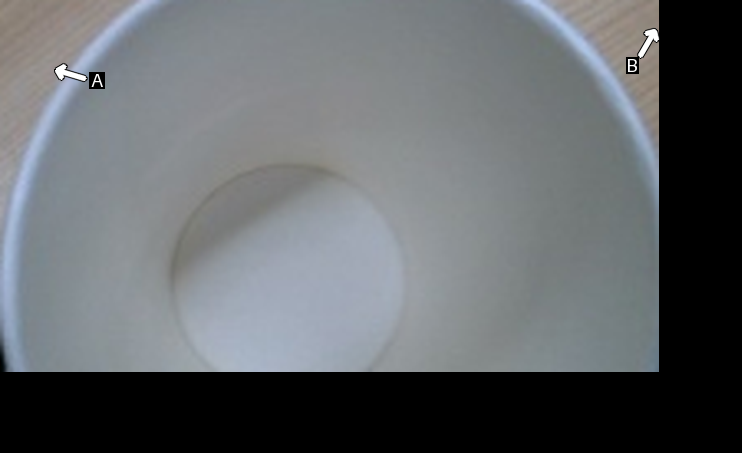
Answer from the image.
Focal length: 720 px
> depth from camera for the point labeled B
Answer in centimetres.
~18.9 centimetres.
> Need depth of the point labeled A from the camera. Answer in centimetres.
~17.0 centimetres.
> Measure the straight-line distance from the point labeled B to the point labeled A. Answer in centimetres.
~14.6 centimetres.
